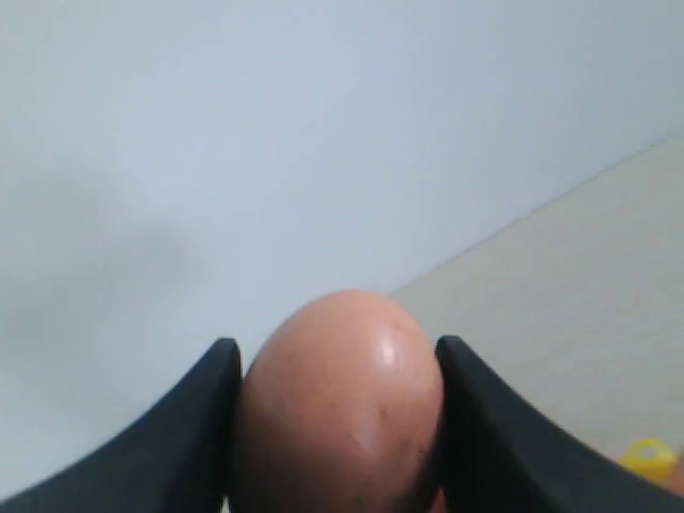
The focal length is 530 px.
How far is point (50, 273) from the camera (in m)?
0.478
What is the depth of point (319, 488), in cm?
8.4
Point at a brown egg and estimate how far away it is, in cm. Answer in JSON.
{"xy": [336, 428], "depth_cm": 8.5}
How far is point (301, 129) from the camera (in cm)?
45.0
